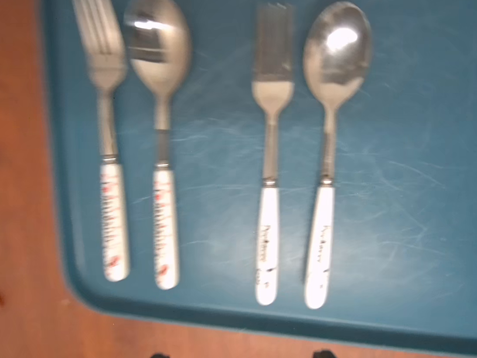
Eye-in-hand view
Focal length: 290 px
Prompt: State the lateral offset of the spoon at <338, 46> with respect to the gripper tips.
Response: The left-right offset of the spoon at <338, 46> with respect to the end effector is 5 centimetres right.

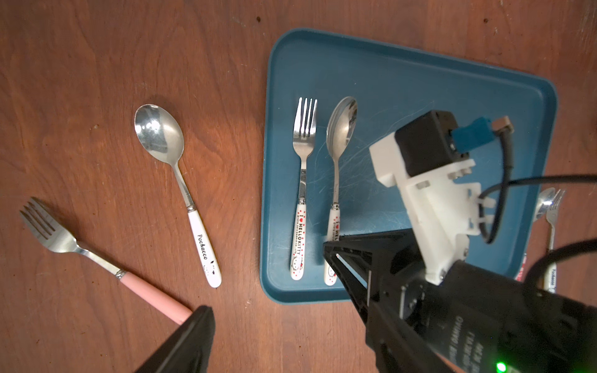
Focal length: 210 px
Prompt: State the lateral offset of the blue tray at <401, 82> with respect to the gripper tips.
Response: The left-right offset of the blue tray at <401, 82> with respect to the end effector is 12 centimetres right.

